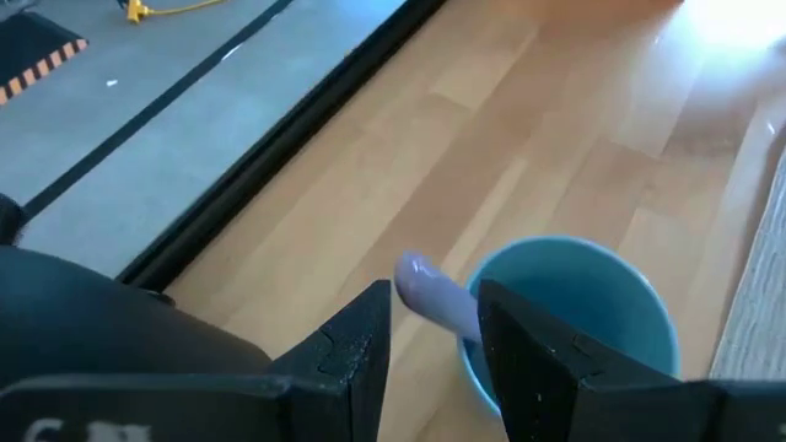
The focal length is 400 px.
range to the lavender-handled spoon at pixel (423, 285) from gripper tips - 4 mm
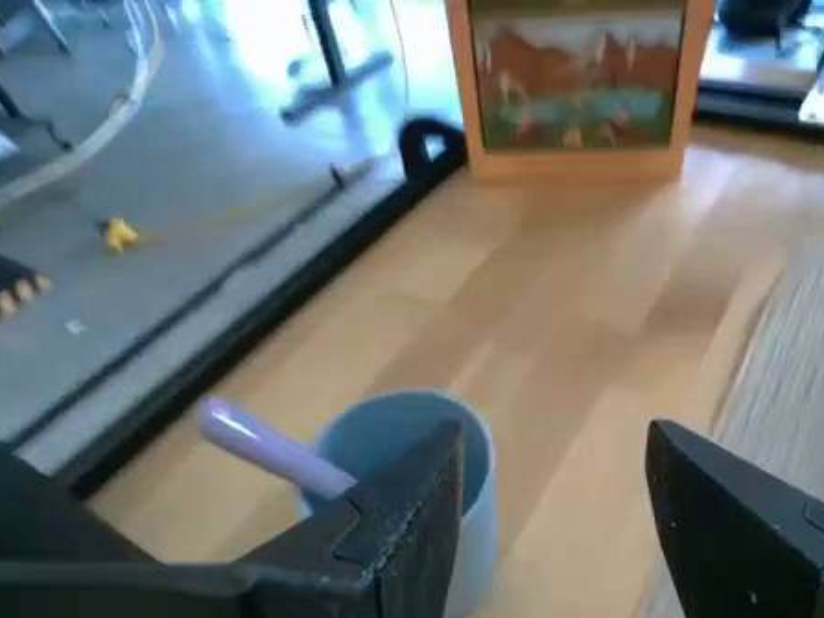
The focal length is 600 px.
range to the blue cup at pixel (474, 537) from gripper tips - 141 mm
